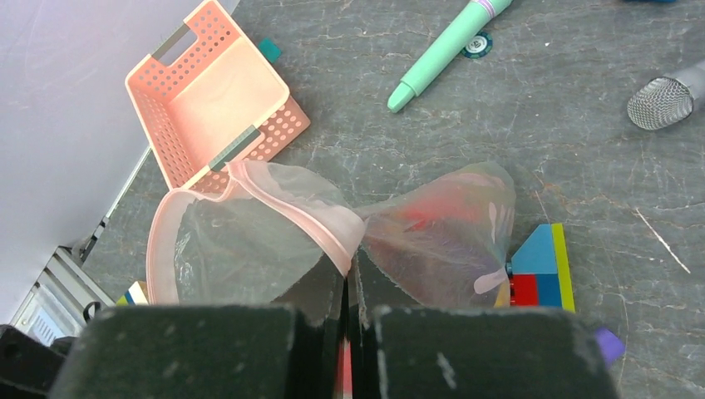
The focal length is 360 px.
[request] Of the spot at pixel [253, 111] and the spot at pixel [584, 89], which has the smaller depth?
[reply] The spot at pixel [584, 89]
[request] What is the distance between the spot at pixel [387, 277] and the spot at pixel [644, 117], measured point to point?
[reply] 38.4 cm
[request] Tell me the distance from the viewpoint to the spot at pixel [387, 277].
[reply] 9.8 cm
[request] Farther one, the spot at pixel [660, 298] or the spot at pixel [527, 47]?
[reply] The spot at pixel [527, 47]
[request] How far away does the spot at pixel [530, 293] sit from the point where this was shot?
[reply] 33.1 cm
